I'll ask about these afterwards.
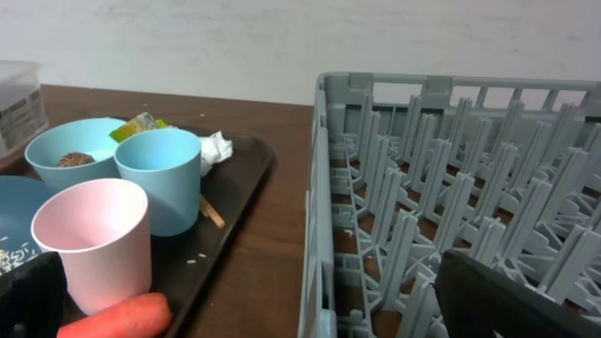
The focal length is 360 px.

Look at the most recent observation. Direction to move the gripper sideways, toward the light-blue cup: left.
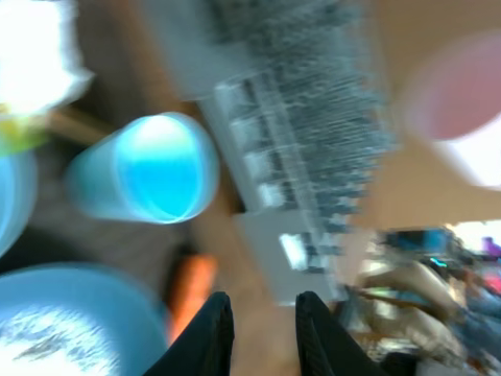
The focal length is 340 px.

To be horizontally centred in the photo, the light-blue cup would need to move right.
